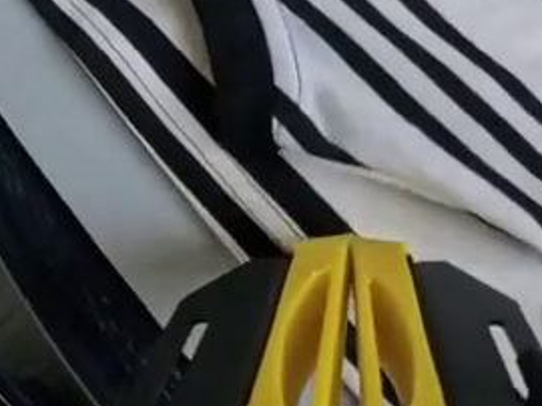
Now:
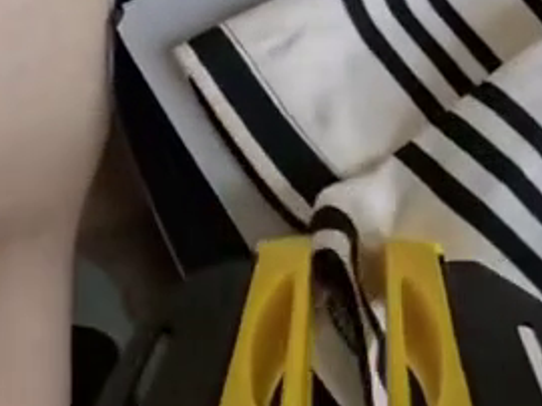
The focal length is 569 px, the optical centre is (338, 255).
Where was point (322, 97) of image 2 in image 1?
out of view
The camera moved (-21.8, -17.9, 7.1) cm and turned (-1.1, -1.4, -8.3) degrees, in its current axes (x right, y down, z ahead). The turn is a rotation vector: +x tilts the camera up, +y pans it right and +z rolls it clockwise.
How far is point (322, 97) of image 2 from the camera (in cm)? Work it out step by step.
Same point in image 1: out of view, so can't triangulate
Depth by eye ≈ 19.4 cm
